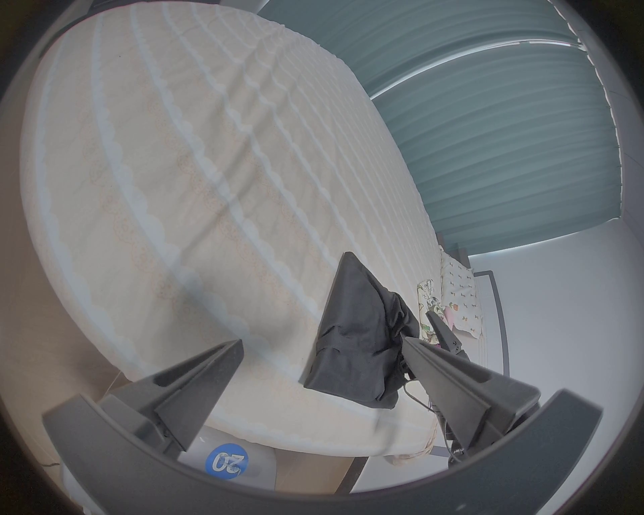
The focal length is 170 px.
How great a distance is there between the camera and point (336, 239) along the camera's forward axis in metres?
0.28

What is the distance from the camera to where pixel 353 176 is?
0.37 meters

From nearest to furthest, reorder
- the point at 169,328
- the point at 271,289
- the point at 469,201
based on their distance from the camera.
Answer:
1. the point at 169,328
2. the point at 271,289
3. the point at 469,201

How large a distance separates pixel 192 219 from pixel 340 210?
0.23m

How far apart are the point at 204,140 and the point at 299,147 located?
152mm

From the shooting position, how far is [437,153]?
45.13 inches

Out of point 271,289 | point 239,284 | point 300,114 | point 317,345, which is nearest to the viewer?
point 239,284

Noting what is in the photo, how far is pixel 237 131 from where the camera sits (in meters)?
0.17

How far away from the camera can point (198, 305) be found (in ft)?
0.40

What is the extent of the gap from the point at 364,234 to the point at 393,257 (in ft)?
0.50

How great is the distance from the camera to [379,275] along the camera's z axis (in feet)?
1.22

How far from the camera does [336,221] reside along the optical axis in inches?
11.33

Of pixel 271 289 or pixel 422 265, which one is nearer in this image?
pixel 271 289

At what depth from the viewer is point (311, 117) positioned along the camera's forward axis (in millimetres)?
300

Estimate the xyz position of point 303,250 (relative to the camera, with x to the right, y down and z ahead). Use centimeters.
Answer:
(-2.3, -0.9, 22.4)

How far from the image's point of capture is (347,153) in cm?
38.1

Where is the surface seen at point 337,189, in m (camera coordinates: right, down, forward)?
(0.031, -0.128, 0.312)

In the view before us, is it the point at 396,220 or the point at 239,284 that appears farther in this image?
the point at 396,220

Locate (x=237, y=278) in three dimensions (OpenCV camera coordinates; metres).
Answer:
(-0.079, 0.019, 0.153)

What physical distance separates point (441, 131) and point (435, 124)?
76mm

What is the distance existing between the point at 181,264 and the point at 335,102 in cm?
57.8

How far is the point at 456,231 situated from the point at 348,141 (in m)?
1.70

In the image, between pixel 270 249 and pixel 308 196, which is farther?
pixel 308 196
